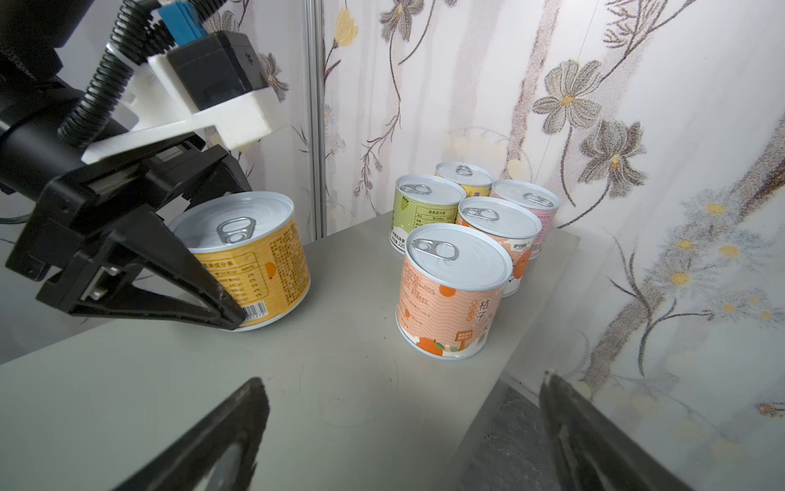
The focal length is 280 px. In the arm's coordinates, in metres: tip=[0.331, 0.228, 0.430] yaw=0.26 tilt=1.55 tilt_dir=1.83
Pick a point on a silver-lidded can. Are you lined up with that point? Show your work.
Silver-lidded can: pixel (527, 195)
Spot straight below the gripper: below the picture
Error right in the picture ≈ 0.144 m
Error up in the picture ≈ 0.235 m
Picture right, in the arm's axes = (cos(yaw), sin(yaw)) = (cos(0.26), sin(0.26)) = (0.966, 0.257)
Picture up, in the arm's axes = (-sin(yaw), cos(yaw)) = (-0.257, 0.966)
Move = error right × picture right + error up × picture up = 0.144 × (0.966, 0.257) + 0.235 × (-0.257, 0.966) = (0.079, 0.264) m
New position = tip + move = (0.331, 0.228) + (0.079, 0.264) = (0.410, 0.492) m
Length of the move = √(0.079² + 0.264²) = 0.276 m
Lined up (within 0.02 m)? 0.276 ≥ 0.02, so no
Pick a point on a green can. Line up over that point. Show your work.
Green can: pixel (429, 197)
Spot straight below the gripper: below the picture
Error right in the picture ≈ 0.030 m
Error up in the picture ≈ 0.201 m
Picture right, in the arm's axes = (cos(yaw), sin(yaw)) = (cos(0.26), sin(0.26)) = (0.966, 0.257)
Picture up, in the arm's axes = (-sin(yaw), cos(yaw)) = (-0.257, 0.966)
Move = error right × picture right + error up × picture up = 0.030 × (0.966, 0.257) + 0.201 × (-0.257, 0.966) = (-0.023, 0.202) m
New position = tip + move = (0.331, 0.228) + (-0.023, 0.202) = (0.308, 0.430) m
Length of the move = √((-0.023)² + 0.202²) = 0.203 m
Lined up to begin with (within 0.02 m)? 0.203 ≥ 0.02, so no
